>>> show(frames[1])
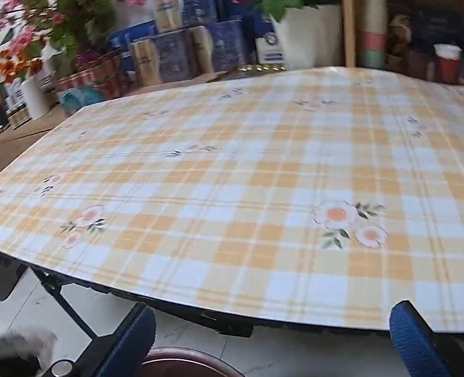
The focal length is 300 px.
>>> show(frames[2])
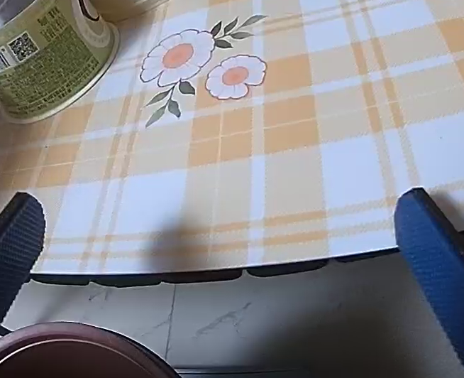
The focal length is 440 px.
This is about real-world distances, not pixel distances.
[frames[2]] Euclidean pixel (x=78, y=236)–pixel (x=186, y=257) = 48 mm.
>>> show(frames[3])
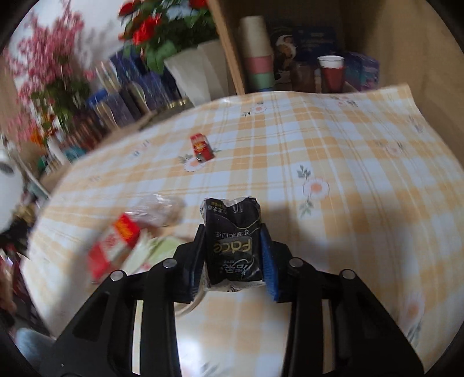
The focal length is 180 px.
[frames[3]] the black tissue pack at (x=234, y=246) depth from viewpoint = 106 mm.
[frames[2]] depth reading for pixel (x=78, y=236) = 161 mm.
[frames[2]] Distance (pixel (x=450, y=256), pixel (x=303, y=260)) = 50 mm.
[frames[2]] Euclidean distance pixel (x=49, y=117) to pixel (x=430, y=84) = 181 mm.
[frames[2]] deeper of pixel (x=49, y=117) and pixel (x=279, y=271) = Pixel (x=49, y=117).
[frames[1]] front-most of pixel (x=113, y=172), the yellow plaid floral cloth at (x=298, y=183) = The yellow plaid floral cloth at (x=298, y=183).
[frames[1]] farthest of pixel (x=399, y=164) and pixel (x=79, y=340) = Pixel (x=79, y=340).
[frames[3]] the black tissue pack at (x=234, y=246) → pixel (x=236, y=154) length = 176 mm.
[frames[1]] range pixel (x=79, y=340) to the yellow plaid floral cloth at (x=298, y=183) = 813 mm.
